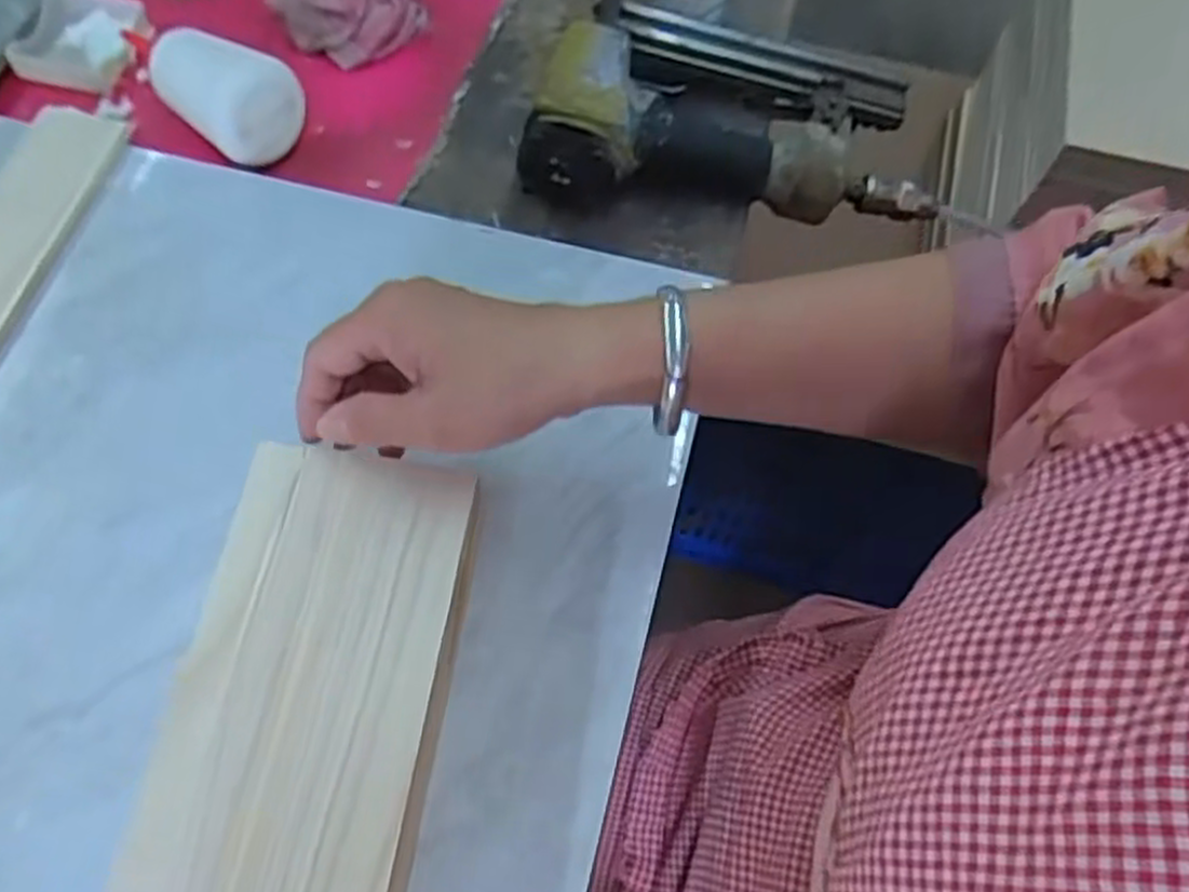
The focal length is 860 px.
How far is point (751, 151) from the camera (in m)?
0.509
